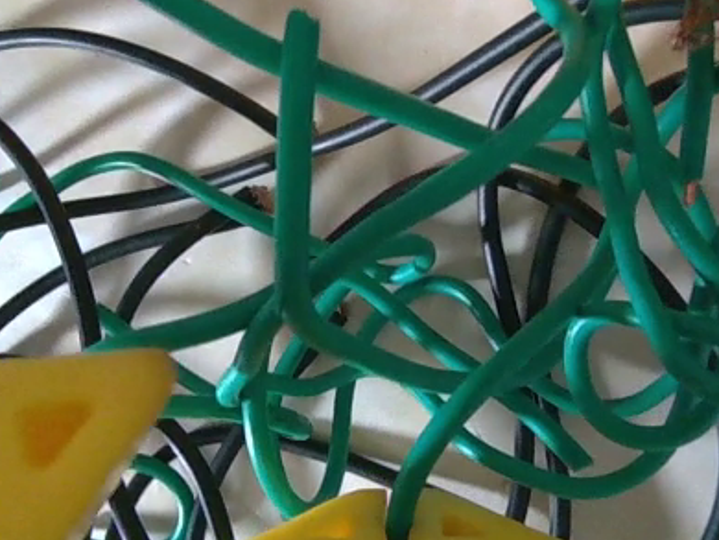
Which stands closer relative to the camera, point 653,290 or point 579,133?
point 653,290

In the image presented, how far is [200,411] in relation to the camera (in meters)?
0.12

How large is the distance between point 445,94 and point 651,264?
0.04m

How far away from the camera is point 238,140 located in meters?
0.13

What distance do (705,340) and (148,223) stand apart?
3.77 inches

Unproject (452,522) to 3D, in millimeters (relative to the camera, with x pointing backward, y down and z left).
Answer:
(-81, 28, -10)

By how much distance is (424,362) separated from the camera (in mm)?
119

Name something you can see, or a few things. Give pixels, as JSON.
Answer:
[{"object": "single green cable", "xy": [441, 435]}]

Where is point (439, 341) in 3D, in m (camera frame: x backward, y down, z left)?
(-0.113, 0.011, -0.013)

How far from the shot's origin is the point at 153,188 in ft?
0.43

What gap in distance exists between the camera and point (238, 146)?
0.418 feet

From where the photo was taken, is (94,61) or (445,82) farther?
(94,61)

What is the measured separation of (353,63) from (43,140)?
0.06 meters

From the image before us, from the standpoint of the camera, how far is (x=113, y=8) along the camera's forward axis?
132 millimetres

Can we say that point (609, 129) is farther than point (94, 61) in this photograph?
No

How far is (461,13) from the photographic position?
11.4 centimetres

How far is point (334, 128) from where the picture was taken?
0.12 meters

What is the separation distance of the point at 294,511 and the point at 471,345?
38mm
